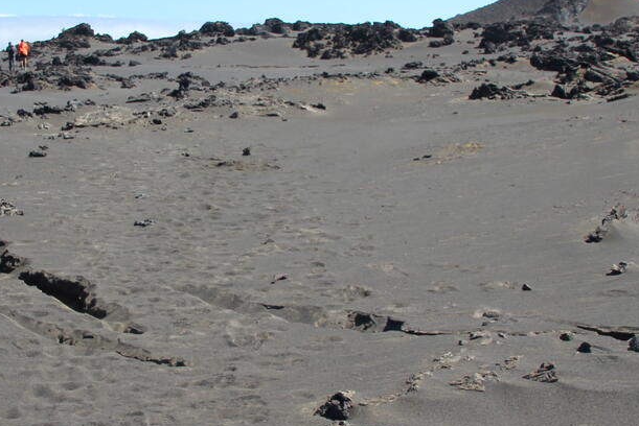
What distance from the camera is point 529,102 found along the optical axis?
59.1 feet

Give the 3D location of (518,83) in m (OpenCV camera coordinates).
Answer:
(4.02, -2.66, 20.24)

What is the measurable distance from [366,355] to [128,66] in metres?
20.6

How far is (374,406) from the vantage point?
4.57m

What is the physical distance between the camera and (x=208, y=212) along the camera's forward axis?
9535mm

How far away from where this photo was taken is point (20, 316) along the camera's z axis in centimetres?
613

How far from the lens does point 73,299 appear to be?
654 centimetres

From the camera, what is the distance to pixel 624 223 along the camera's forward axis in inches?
313

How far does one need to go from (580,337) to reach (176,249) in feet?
12.4

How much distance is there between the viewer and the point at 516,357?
502cm

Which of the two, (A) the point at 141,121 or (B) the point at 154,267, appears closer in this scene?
(B) the point at 154,267

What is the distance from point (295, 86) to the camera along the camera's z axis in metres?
19.8

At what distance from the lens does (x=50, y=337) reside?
580 centimetres

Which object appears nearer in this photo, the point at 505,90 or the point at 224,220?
the point at 224,220

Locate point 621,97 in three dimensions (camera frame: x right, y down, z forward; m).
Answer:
(5.20, -2.00, 17.33)

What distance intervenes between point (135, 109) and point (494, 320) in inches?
483

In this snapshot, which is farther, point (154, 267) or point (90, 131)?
point (90, 131)

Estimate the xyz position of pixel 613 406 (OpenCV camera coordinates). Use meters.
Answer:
(1.26, 0.84, 4.29)

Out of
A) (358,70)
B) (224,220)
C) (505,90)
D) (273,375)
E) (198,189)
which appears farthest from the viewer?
(358,70)

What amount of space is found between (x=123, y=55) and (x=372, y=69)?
320 inches

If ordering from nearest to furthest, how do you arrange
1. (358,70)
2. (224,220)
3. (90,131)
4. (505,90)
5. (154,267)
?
(154,267)
(224,220)
(90,131)
(505,90)
(358,70)

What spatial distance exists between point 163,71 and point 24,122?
29.3 feet

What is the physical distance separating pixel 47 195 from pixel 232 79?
12.3 meters
